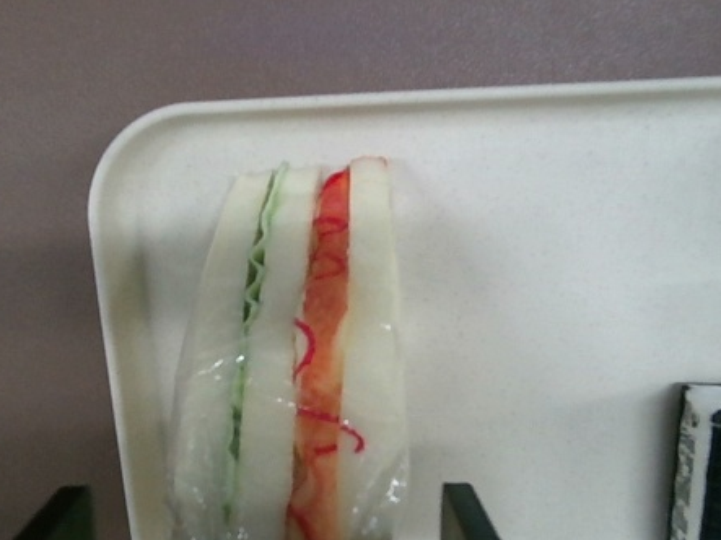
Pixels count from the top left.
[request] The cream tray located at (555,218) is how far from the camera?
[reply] 7.6 inches
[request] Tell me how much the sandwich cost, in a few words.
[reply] Can't tell from the photo.
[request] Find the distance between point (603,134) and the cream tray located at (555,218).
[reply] 1.1 inches
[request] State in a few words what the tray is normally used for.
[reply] Carrying or serving food.
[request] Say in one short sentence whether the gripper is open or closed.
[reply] The gripper is open.
